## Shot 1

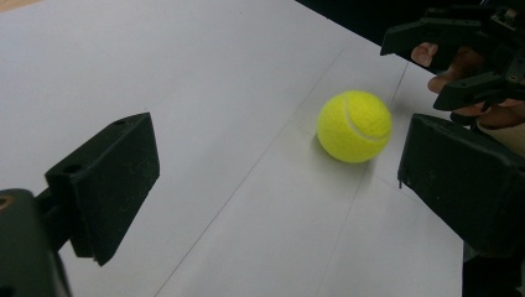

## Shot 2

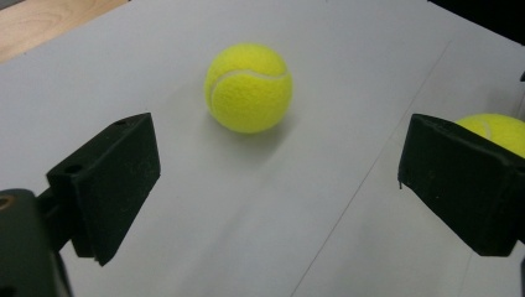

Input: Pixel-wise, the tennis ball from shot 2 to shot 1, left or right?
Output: right
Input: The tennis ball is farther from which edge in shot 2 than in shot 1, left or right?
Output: right
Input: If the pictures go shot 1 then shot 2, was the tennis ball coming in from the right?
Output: yes
